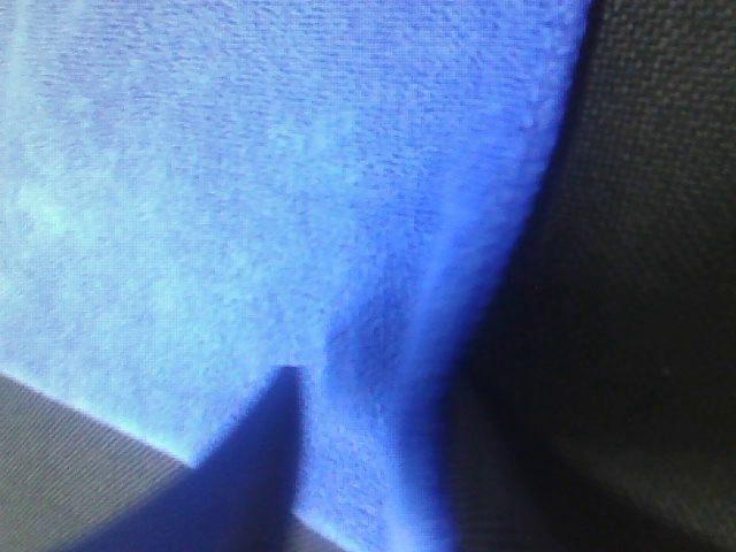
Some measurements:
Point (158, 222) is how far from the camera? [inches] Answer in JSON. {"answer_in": 6}
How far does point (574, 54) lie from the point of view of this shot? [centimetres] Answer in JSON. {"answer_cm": 9}
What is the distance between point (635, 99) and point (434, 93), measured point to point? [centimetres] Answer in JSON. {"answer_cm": 3}
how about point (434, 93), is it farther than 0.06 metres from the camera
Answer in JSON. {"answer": true}
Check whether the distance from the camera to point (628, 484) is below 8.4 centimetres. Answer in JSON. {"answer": false}
